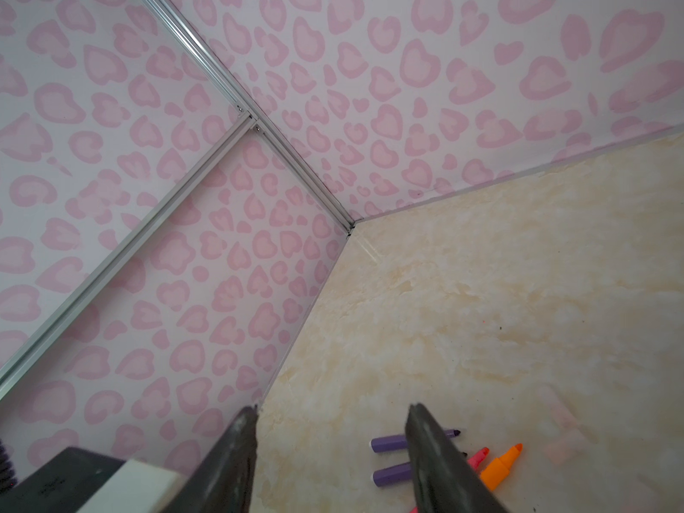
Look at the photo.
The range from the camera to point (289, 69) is 62.2 cm.
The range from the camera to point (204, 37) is 65.2 cm.
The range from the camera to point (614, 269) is 34.1 cm.
